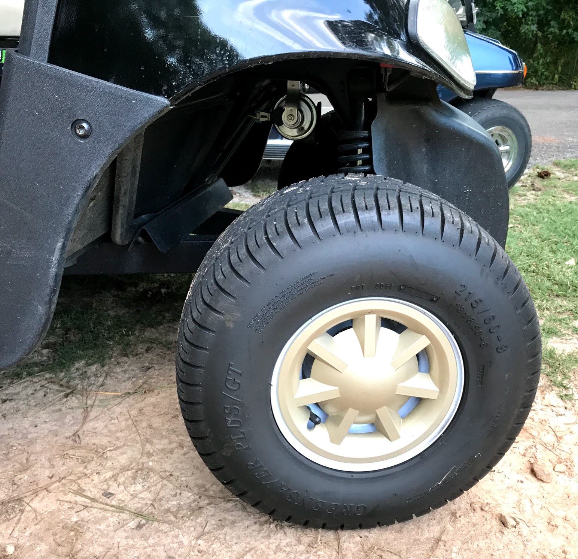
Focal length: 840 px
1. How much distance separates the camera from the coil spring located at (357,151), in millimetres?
1265 millimetres.
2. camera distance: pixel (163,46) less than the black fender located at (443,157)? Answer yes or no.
Yes.
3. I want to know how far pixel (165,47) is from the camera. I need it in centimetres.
96.1 centimetres.
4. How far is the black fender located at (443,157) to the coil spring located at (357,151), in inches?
5.3 inches.
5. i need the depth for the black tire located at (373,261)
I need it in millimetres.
1010 millimetres.
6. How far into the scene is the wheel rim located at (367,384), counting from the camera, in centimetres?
107.0 centimetres.
